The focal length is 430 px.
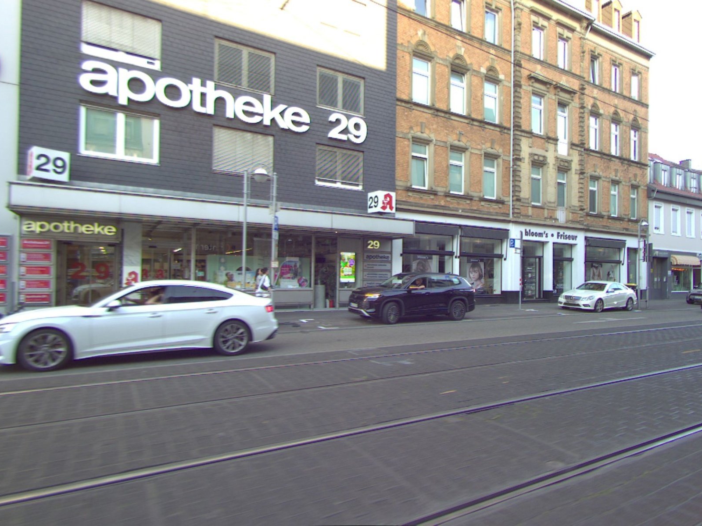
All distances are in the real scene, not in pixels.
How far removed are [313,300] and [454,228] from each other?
7763 mm

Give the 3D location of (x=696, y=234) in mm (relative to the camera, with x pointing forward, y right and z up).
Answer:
(33124, 27196, 2155)

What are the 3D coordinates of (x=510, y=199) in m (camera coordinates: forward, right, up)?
(22.77, 8.52, 3.27)

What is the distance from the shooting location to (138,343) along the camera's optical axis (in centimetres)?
738

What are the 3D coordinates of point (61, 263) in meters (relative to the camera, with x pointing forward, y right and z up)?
(15.01, -9.80, -0.03)

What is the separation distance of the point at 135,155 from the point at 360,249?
892 cm

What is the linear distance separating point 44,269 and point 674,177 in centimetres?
4083

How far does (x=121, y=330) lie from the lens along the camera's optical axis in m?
7.26

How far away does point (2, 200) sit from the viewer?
12.7 meters

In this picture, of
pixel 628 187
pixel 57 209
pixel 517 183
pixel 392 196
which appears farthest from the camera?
pixel 628 187

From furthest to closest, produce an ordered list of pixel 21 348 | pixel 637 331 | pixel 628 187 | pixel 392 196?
pixel 628 187
pixel 392 196
pixel 637 331
pixel 21 348

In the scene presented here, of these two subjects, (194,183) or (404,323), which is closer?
(404,323)

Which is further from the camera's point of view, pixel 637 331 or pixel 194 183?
pixel 194 183

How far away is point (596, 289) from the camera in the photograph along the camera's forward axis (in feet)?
65.1

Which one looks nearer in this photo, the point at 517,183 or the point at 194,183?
the point at 194,183

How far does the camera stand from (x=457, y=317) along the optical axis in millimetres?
15107

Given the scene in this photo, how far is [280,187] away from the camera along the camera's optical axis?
1659 cm

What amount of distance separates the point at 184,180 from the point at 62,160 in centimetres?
348

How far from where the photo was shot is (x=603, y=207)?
27.0 metres

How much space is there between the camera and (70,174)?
1336 centimetres

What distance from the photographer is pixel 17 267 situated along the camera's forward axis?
12846 mm

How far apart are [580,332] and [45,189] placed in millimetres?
14364

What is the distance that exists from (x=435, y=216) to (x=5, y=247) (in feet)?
52.4
